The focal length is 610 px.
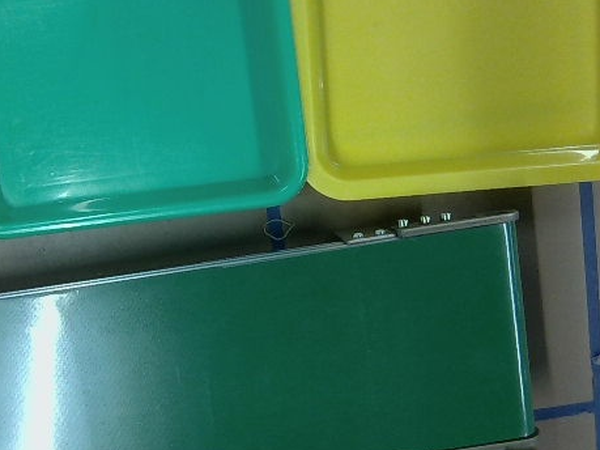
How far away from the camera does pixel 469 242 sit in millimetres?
402

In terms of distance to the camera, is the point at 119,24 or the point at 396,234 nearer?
the point at 396,234

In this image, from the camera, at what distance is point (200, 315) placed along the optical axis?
1.301ft

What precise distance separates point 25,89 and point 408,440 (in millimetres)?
369

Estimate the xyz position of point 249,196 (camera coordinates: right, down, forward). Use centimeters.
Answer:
(-3.6, -2.0, 43.3)

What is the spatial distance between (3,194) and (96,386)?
16.3 centimetres

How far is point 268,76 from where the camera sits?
43.7 centimetres

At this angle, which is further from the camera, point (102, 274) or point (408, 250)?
point (102, 274)

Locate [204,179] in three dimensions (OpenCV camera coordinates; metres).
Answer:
(-0.071, -0.034, 0.453)

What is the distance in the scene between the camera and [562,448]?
49.6 centimetres

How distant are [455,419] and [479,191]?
0.553 feet

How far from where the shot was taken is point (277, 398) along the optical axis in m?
0.404

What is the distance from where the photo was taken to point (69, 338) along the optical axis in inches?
15.47

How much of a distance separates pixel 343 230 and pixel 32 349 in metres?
0.232

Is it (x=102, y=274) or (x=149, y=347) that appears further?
(x=102, y=274)

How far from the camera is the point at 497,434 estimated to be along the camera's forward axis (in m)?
0.415

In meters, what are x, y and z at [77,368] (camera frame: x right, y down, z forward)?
(-0.148, 0.095, 0.395)

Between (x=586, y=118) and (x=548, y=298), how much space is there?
0.455 feet

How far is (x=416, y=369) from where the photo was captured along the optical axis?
1.339 ft

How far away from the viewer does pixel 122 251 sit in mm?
458

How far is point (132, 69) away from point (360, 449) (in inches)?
12.31
